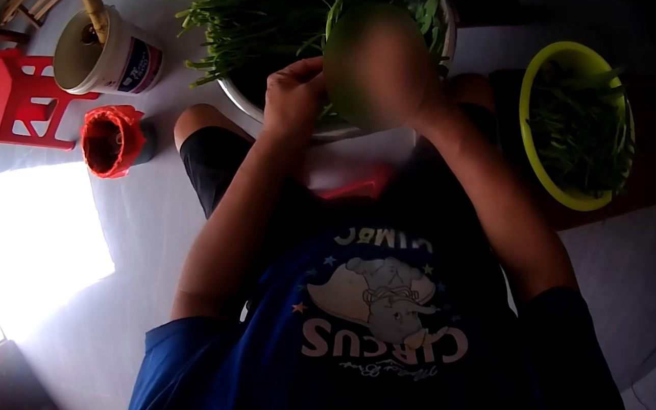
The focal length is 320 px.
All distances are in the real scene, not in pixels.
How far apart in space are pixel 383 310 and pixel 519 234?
0.18m

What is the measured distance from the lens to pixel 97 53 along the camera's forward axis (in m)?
0.81

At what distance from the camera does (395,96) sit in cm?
33.1

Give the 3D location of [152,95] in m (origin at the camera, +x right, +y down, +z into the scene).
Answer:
(-0.702, -0.448, 1.067)

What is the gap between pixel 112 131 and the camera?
91.4 cm

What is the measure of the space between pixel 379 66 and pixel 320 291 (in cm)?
24.9

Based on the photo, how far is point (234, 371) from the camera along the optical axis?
0.21m

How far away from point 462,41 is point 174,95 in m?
1.10

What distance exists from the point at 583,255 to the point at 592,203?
798 millimetres

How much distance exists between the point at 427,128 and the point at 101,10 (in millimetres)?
976

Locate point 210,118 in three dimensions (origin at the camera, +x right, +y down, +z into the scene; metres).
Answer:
(-0.220, -0.164, 0.548)

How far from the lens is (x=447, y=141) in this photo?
1.122 feet

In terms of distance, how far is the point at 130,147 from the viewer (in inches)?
34.61

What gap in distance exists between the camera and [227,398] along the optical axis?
18.1 centimetres

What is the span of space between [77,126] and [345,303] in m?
1.61

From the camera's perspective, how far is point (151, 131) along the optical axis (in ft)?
3.42

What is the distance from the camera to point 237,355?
0.22m

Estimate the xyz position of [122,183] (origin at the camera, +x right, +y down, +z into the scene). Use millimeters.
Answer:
(-891, -105, 1155)
